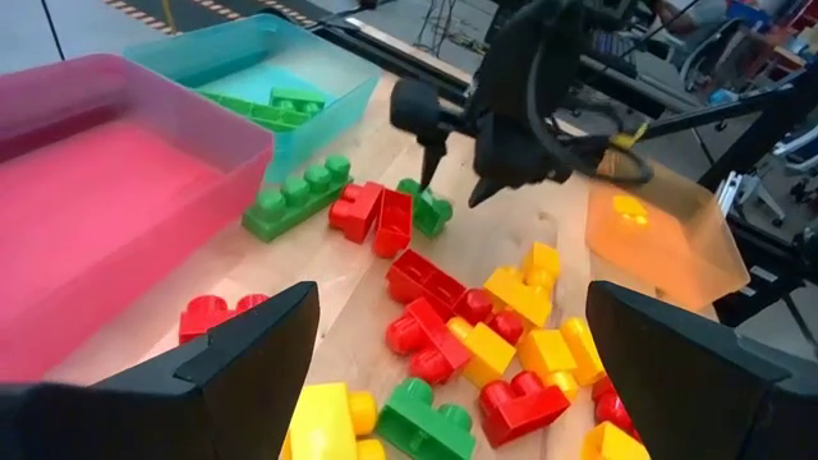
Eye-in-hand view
(1) If this picture were rotated 180 degrees, would the small green block seen at <283, 208> end up to the left or right of the red block seen at <520, 406>?
Solution: Right.
(2) To crop away whatever lies beyond the small green block seen at <283, 208>, on the side opposite the red block seen at <520, 406>, which edge of the image would you trim, left or right?
Solution: Left.
(3) Suppose the photo is turned upside down. Does the small green block seen at <283, 208> end up nearer the bottom than the red block seen at <520, 406>?
Solution: Yes.
(4) If you crop this photo a little at a time from the bottom edge, which of the small green block seen at <283, 208> or the yellow block seen at <492, 352> gets cut off first?
Solution: The yellow block.
